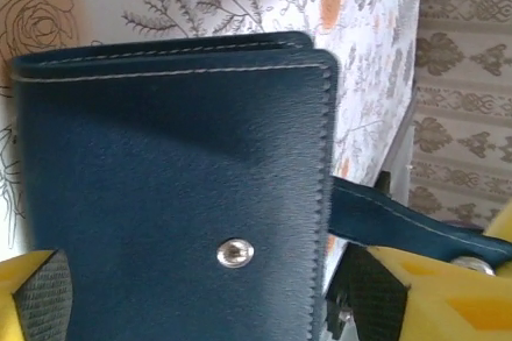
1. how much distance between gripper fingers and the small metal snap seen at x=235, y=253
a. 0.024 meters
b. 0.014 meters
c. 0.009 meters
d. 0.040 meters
a.
